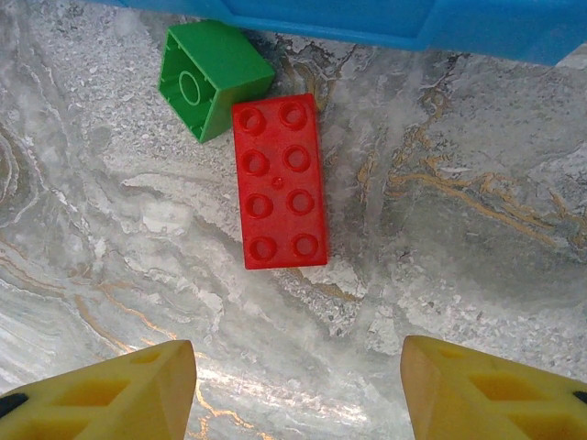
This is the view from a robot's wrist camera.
How far would I have to move to get from the tray located at x=367, y=23 to the small green lego located at x=213, y=78 in a straight line?
A: 5.4cm
B: 11.2cm
Answer:
A
Give an estimate of the distance between the spot at pixel x=262, y=273 and the spot at pixel x=193, y=199.
A: 4.5cm
B: 8.3cm
Answer:
A
Between the red eight-stud lego located at x=278, y=193 and the spot at pixel x=193, y=199, which is nearer the lens?
A: the spot at pixel x=193, y=199
B: the red eight-stud lego located at x=278, y=193
Answer:
B
Report the depth value at the small green lego located at x=213, y=78.
A: 3.9cm
B: 22.5cm
C: 12.5cm
D: 6.9cm
Answer:
C
Which is at less depth: the spot at pixel x=303, y=39 or the tray located at x=367, y=23?
A: the tray located at x=367, y=23
B: the spot at pixel x=303, y=39
Answer:
A
Estimate depth: the spot at pixel x=149, y=378.
A: 7.0cm
B: 3.2cm
Answer:
A
